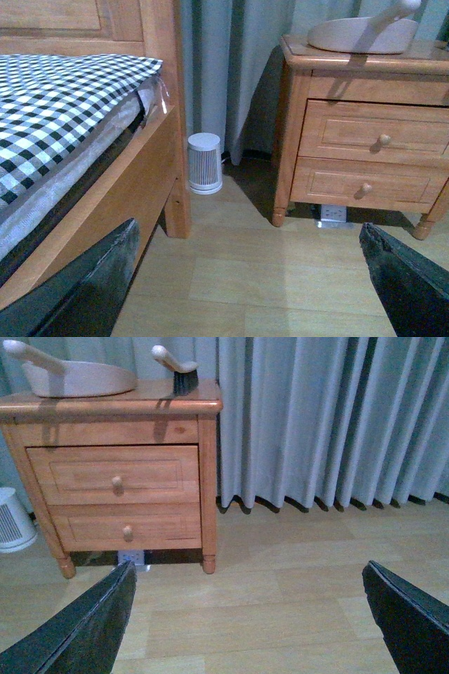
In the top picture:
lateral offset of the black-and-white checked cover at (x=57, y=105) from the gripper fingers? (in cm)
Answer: Left by 18.0 cm.
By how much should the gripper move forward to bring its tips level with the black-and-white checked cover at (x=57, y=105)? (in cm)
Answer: 20.4 cm.
